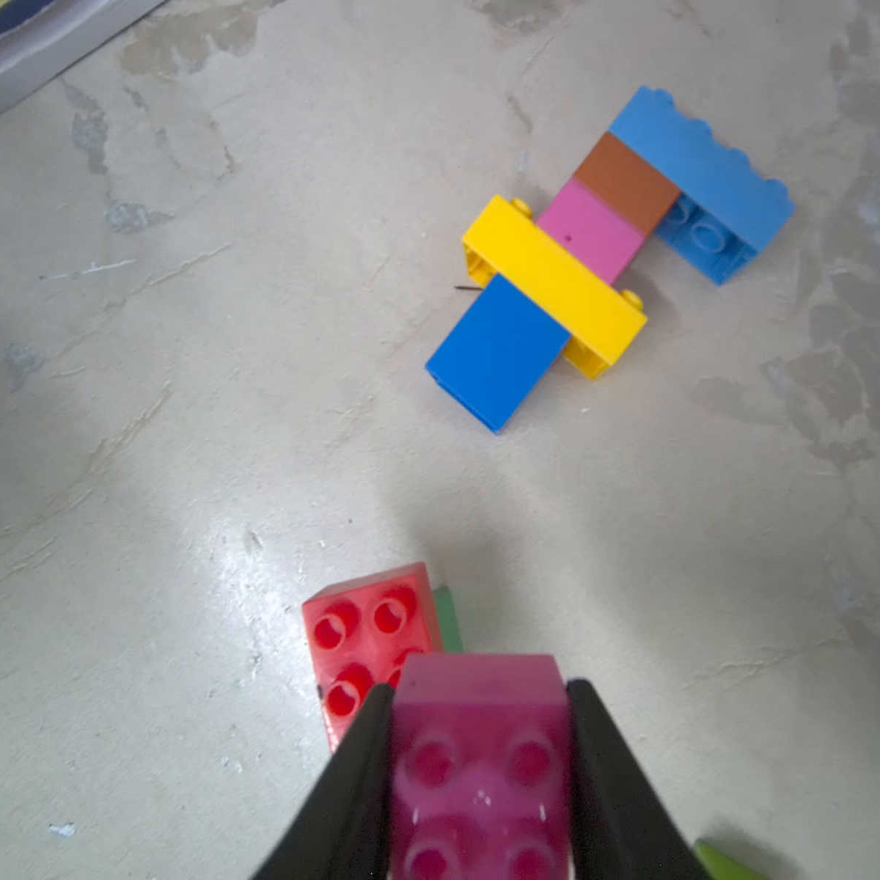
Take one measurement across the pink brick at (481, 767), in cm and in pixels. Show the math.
Actual size ≈ 2.7 cm
Endpoints: (394, 767), (569, 767)
Size in the image = 569 - 394 = 175 px
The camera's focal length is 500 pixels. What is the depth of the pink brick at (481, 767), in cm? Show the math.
Depth = focal length · actual size / size in the image = 500 · 2.7 / 175 = 7.7 cm
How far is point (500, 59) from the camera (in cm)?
20.4
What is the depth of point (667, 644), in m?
0.19
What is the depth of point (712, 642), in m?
0.19
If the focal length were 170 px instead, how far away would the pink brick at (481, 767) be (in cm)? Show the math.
Depth = focal length · actual size / size in the image = 170 · 2.7 / 175 = 2.6 cm
